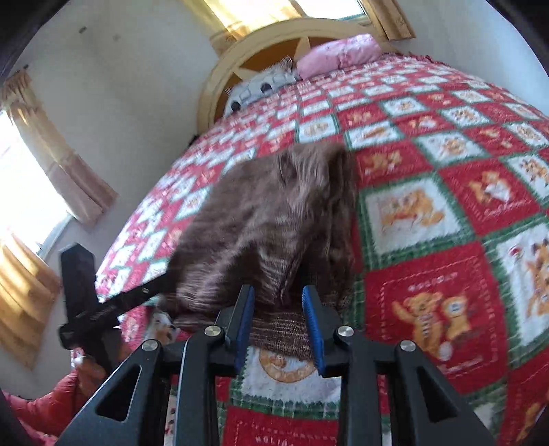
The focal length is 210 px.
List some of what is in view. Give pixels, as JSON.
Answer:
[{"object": "garment", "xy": [270, 219]}]

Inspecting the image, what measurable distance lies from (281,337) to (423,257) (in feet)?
0.357

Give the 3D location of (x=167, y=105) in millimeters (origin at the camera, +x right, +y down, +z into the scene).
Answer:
(-1087, -1293, 1592)

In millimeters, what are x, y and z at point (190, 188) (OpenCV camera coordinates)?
(-217, -119, 495)

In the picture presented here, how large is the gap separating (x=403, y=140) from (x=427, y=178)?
3.85 inches

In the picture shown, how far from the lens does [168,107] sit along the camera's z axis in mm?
1602

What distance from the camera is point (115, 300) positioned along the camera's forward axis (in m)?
0.152

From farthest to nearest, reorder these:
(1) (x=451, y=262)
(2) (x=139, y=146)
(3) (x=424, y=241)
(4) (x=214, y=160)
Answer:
(2) (x=139, y=146), (4) (x=214, y=160), (3) (x=424, y=241), (1) (x=451, y=262)

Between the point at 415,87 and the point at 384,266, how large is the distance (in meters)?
0.515

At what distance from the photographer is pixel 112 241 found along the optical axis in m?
1.272

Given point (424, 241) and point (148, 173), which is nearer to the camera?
point (424, 241)

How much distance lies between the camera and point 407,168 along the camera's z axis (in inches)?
7.23

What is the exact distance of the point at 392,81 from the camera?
0.418m

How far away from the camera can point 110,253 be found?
2.040ft

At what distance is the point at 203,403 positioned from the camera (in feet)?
0.133

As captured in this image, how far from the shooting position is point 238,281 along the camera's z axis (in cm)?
13.4

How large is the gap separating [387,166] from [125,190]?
190.2 centimetres

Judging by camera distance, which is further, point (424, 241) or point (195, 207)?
point (195, 207)
